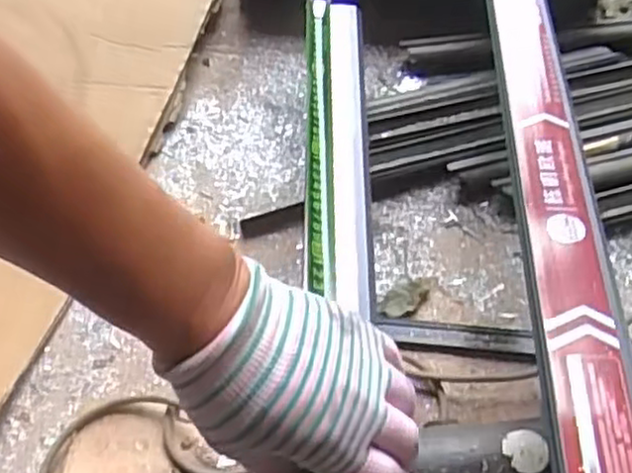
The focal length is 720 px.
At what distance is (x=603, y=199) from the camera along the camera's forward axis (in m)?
0.618

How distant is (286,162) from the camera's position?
68.2 cm

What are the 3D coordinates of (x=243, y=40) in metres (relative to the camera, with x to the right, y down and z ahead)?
(-0.079, -0.213, 0.770)

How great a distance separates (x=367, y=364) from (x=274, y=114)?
0.389m

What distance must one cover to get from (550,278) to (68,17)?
1.990ft

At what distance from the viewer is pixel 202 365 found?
348 mm

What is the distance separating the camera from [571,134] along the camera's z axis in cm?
48.6

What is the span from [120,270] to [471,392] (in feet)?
1.025

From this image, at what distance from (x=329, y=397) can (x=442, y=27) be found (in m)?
0.523

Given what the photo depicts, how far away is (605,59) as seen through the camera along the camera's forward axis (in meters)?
0.701

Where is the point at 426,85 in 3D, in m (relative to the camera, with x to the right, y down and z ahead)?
(0.111, -0.151, 0.715)

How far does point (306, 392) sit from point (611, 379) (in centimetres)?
15.3

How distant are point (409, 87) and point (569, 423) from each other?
17.19 inches

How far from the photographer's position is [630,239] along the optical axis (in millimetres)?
609

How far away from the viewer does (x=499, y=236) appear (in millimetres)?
624

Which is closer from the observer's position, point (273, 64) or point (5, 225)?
point (5, 225)

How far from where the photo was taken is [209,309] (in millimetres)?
340

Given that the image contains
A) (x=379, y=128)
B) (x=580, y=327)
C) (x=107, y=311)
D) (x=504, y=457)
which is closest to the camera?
(x=107, y=311)

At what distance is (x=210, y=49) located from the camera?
0.759 meters

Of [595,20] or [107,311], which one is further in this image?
[595,20]

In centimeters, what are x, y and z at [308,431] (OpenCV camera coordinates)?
(-0.4, 9.4, 35.4)

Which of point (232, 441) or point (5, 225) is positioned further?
point (232, 441)

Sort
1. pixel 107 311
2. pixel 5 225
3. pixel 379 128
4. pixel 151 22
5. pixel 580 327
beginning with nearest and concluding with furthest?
pixel 5 225 → pixel 107 311 → pixel 580 327 → pixel 379 128 → pixel 151 22
